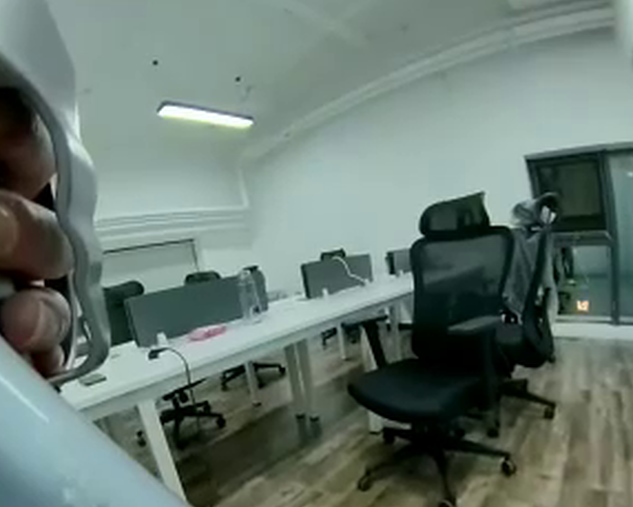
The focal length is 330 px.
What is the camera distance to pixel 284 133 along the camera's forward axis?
16.102ft

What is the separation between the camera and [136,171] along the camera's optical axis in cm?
418.6

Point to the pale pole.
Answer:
(98, 468)

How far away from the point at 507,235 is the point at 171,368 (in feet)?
4.426

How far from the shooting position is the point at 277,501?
1.205m

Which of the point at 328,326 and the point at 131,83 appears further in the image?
the point at 131,83

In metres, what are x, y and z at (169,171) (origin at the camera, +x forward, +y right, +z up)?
(4.564, -1.978, 1.232)

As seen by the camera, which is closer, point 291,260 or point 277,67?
point 277,67

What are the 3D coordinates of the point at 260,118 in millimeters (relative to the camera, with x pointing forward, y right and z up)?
(5107, -777, 2030)

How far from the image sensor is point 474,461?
52.51 inches

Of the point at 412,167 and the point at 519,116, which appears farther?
the point at 412,167

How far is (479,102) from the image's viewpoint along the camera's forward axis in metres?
3.593

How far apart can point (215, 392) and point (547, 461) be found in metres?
2.739

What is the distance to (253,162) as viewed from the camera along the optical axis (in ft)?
17.805

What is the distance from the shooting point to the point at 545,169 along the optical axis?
3.373 m

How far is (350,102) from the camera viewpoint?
169.93 inches

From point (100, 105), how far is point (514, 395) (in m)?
4.761

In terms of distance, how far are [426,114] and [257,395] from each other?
3.531 metres
